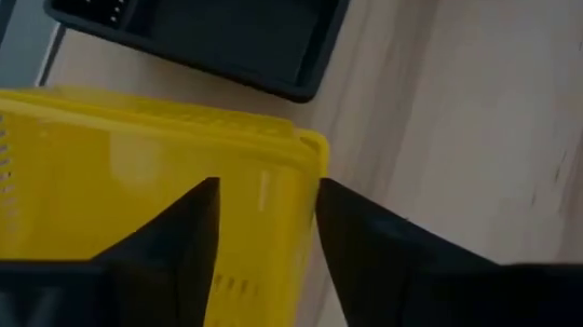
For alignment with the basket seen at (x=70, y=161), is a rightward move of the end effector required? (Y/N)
N.
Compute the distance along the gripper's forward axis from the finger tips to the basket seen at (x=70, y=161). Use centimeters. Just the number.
7.0
